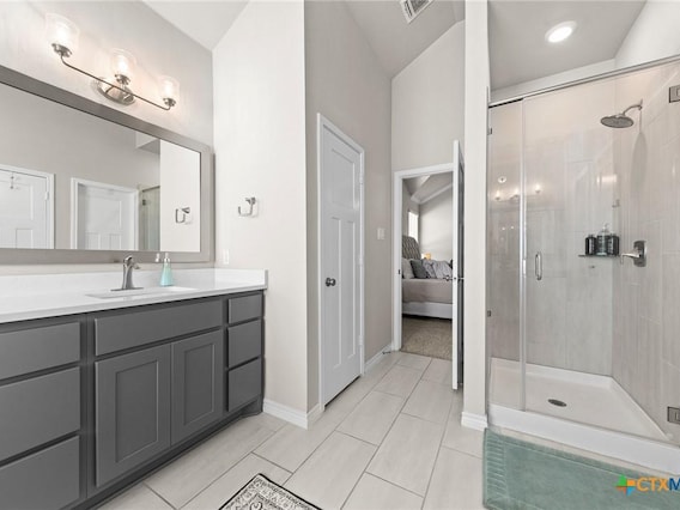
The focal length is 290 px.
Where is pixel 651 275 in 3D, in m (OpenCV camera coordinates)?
(1.93, 0.13, 1.86)

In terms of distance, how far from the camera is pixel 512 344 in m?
2.54

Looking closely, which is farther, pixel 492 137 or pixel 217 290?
pixel 492 137

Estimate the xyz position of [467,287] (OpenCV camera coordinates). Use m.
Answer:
(0.82, 0.21, 1.92)

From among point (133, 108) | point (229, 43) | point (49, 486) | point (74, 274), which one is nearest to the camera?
point (49, 486)

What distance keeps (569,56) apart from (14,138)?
4.03 metres

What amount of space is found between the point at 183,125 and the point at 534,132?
2745 millimetres

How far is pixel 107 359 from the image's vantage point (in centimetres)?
121

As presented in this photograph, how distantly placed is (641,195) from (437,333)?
8.36 feet

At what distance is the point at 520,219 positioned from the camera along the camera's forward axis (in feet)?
7.58

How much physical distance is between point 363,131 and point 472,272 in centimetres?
162

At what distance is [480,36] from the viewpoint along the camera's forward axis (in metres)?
1.91

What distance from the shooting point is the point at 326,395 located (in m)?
2.10

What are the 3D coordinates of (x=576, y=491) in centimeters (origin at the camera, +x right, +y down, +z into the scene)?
(109, 109, 138)

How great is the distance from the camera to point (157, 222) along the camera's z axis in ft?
6.49

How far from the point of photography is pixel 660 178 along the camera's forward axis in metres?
1.78

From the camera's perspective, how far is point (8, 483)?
0.97 meters

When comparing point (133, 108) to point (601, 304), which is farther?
point (601, 304)

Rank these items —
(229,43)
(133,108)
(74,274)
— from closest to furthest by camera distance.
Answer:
(74,274)
(133,108)
(229,43)

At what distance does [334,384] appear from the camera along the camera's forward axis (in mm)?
2214

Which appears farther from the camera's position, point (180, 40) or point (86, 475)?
point (180, 40)

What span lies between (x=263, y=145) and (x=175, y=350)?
1.39 meters

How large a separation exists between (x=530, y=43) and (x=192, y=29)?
2.70 metres
